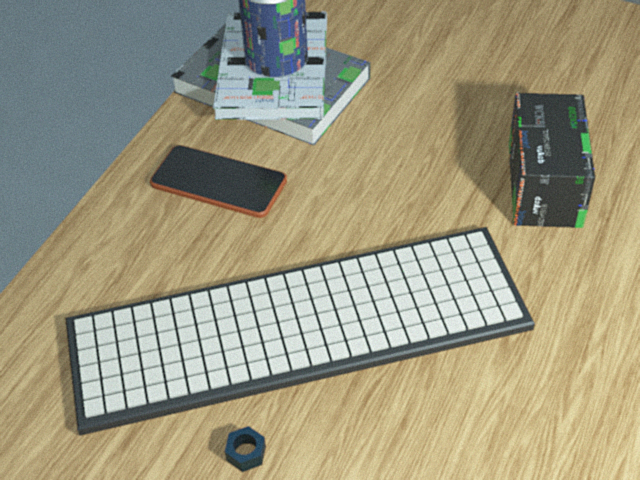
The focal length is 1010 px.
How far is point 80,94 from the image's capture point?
2.323 meters

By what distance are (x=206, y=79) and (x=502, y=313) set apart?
46.4 centimetres

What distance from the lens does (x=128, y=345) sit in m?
0.954

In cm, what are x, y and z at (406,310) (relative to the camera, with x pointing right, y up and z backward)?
(8.3, -6.8, -97.5)

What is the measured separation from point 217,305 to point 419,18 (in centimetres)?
52.6

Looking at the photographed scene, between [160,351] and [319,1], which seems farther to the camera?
[319,1]

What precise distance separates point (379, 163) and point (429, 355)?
0.263m

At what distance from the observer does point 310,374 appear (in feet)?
3.054

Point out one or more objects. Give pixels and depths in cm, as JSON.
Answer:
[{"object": "nut", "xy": [242, 439], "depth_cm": 89.3}, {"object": "keyboard", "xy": [289, 328], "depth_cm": 96.1}]

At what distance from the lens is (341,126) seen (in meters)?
1.172

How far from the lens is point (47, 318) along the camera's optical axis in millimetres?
1000

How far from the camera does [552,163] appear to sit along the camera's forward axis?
101.3 centimetres

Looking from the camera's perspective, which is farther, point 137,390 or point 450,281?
point 450,281

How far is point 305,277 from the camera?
1.006 m

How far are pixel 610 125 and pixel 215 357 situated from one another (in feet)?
1.764

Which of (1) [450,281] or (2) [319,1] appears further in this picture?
(2) [319,1]

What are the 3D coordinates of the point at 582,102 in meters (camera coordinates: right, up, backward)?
(0.278, 0.146, -1.072)

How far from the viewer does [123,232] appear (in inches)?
42.26
